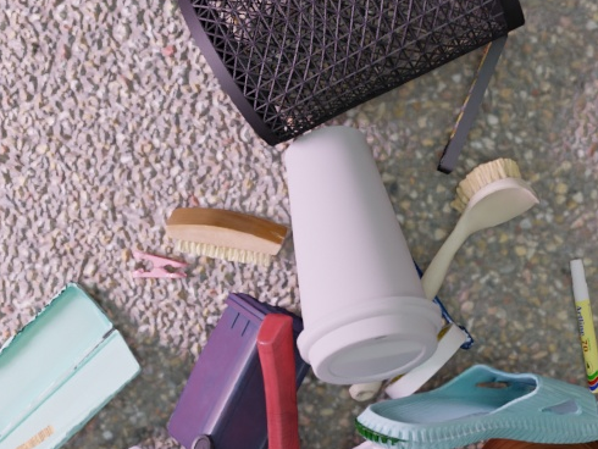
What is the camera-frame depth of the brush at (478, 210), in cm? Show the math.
Edges: (525, 181), (349, 393)
Actual span parallel to the image plane: about 26.6 cm
Span in pixels = sqrt((525 - 349)^2 + (393 - 181)^2) = 276 px
Focal length: about 1120 px
Distance = focal length * actual span / span in pixels = 1120 * 26.6 / 276 = 107.9 cm
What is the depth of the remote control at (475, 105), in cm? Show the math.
Edges: (501, 36), (443, 173)
Actual span parallel to the image plane: about 14.1 cm
Span in pixels = sqrt((501 - 443)^2 + (173 - 36)^2) = 149 px
Distance = focal length * actual span / span in pixels = 1120 * 14.1 / 149 = 106.0 cm
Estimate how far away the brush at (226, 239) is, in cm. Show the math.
Edges: (166, 223), (283, 244)
Actual span parallel to the image plane: about 11.8 cm
Span in pixels = sqrt((283 - 166)^2 + (244 - 223)^2) = 119 px
Distance = focal length * actual span / span in pixels = 1120 * 11.8 / 119 = 111.1 cm
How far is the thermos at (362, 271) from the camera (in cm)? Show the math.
Edges: (292, 141), (393, 377)
Actual span parallel to the image plane: about 23.7 cm
Span in pixels = sqrt((393 - 292)^2 + (377 - 141)^2) = 257 px
Distance = focal length * actual span / span in pixels = 1120 * 23.7 / 257 = 103.3 cm
